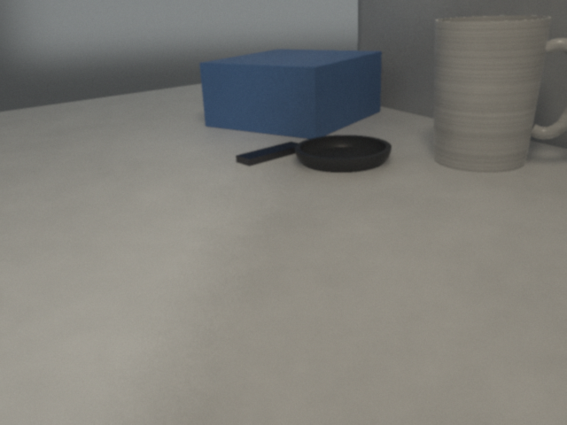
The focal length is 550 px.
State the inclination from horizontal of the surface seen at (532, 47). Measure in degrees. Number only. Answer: 88
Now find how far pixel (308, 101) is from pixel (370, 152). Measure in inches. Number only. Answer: 4
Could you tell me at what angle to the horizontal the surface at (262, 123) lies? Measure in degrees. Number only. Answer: 90
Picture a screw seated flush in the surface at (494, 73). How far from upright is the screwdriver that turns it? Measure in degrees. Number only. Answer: 87
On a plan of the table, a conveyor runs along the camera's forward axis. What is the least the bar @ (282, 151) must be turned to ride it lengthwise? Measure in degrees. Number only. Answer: 50
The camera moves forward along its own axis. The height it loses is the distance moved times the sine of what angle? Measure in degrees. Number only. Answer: 21
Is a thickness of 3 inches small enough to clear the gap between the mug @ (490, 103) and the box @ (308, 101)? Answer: yes
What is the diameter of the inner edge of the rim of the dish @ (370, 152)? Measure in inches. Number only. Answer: 3
